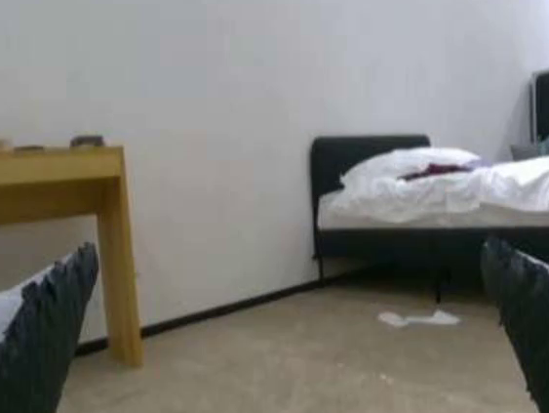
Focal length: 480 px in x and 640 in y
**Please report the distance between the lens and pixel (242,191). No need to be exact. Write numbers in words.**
ten feet

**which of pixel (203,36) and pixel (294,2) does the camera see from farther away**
pixel (294,2)

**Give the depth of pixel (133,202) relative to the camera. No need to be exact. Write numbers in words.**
nine feet

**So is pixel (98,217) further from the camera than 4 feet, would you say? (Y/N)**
Y

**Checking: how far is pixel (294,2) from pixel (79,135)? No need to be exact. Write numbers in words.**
six feet

